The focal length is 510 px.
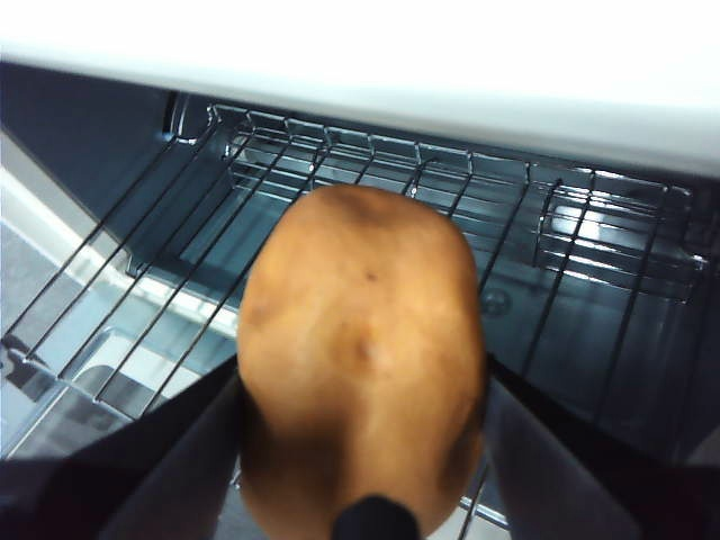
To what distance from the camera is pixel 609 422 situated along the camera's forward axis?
8.72 inches

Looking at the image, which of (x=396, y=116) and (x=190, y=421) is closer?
(x=396, y=116)

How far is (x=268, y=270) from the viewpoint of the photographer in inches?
4.34

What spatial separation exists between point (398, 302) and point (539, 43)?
5.7 centimetres

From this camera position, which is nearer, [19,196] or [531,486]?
[531,486]

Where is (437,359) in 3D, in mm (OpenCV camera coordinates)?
(14, 19, 103)

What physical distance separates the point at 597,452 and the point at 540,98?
6.0cm

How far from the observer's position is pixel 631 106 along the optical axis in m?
0.058

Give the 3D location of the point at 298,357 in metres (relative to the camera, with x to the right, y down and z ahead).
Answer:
(-0.014, 0.017, 0.099)

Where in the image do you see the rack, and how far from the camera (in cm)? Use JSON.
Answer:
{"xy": [529, 282], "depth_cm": 26.7}

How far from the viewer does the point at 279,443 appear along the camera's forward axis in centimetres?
10.2

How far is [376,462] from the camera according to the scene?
0.319 ft

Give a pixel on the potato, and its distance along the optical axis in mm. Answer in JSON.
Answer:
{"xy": [360, 361], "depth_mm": 99}

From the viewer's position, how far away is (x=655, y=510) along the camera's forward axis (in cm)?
6.7

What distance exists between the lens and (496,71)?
0.062 m

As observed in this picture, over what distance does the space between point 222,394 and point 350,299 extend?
0.110ft

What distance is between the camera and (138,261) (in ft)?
0.923

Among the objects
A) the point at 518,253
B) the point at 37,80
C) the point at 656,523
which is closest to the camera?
the point at 656,523

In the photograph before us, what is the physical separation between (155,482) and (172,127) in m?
0.245
